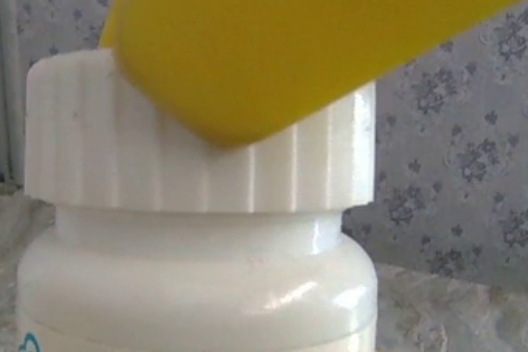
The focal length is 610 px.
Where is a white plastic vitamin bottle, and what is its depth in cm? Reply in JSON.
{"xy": [198, 295], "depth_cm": 5.8}
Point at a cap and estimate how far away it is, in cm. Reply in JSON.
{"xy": [104, 149], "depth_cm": 5.9}
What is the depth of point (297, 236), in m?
0.063
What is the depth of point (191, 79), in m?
0.050
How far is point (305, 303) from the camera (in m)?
0.060
